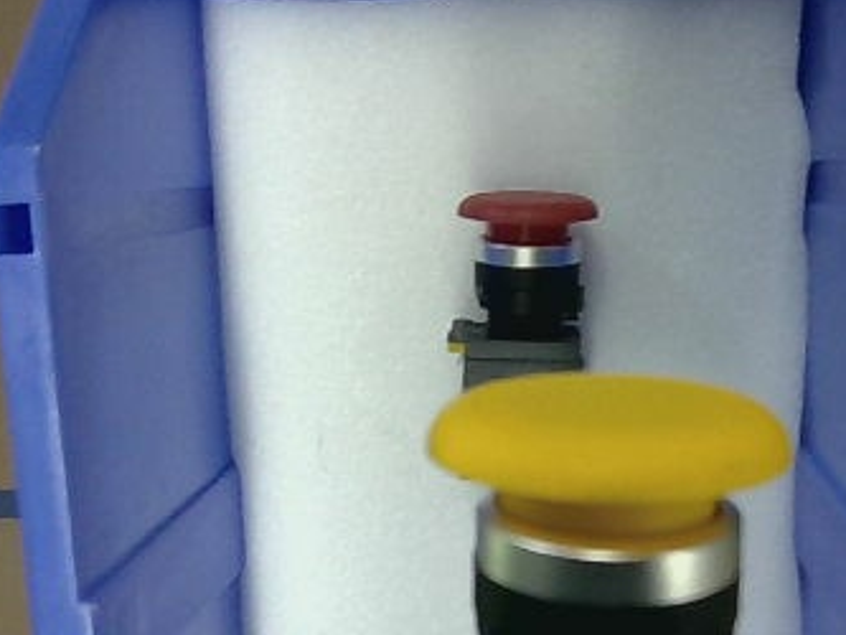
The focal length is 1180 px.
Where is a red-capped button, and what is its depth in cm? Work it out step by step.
Position in the image: (524, 214)
Edges: (466, 218), (595, 218)
Apparent size = 595 - 466 = 129 px
Actual size ≈ 3.4 cm
Depth = focal length × actual size / apparent size = 1180 × 3.4 / 129 = 31.1 cm
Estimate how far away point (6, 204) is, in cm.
23.8
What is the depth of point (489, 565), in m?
0.13
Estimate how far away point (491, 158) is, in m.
0.34
